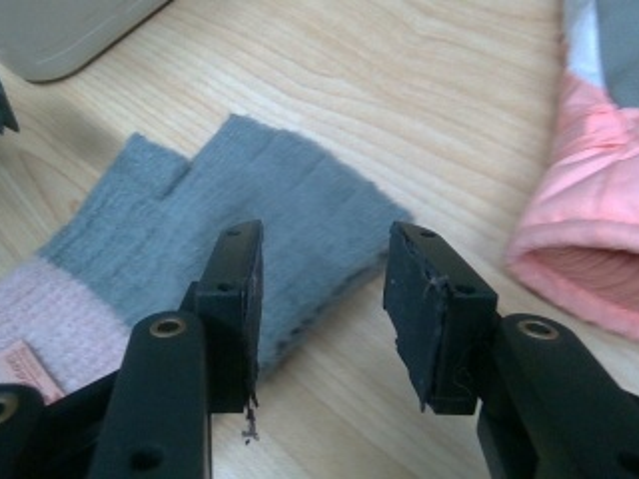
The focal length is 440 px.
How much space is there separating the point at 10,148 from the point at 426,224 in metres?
0.208

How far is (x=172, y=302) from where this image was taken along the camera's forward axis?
0.472 feet

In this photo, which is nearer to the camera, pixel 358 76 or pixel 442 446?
pixel 442 446

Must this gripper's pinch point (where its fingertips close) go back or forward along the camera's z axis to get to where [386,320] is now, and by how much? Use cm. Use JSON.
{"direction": "forward", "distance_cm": 4.7}

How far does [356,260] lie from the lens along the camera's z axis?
15.1 centimetres

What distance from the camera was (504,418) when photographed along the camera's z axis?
0.222 feet

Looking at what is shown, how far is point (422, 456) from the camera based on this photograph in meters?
0.139

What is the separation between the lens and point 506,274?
16.5 cm

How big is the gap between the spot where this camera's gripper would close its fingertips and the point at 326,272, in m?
0.037

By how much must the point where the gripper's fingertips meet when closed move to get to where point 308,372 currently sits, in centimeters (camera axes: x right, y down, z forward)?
(-0.3, 4.0, 4.0)

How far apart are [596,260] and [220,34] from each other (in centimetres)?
20.9

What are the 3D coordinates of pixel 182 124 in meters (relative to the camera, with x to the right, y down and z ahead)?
(-0.068, -0.057, 0.210)

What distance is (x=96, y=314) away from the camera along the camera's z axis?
0.137 metres

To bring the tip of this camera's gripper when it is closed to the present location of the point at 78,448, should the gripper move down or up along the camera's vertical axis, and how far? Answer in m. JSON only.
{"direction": "down", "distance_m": 0.022}

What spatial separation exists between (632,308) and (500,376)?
101 mm

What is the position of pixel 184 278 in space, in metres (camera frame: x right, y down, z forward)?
(-0.045, 0.013, 0.141)

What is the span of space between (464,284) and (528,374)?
1.7 cm

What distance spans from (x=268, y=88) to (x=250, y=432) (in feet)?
0.520

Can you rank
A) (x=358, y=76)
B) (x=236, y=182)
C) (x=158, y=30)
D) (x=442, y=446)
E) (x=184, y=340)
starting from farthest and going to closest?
(x=158, y=30) > (x=358, y=76) > (x=236, y=182) > (x=442, y=446) > (x=184, y=340)

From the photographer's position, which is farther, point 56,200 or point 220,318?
point 56,200

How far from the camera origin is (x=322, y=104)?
0.209 metres

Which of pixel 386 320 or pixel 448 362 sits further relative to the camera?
pixel 386 320

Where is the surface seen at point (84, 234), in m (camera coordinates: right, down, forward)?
(-0.089, -0.002, 0.158)

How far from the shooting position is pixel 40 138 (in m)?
0.212

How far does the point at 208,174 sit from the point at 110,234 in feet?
0.146

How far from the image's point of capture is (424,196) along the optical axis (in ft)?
0.597

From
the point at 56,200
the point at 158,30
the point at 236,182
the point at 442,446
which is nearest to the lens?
the point at 442,446
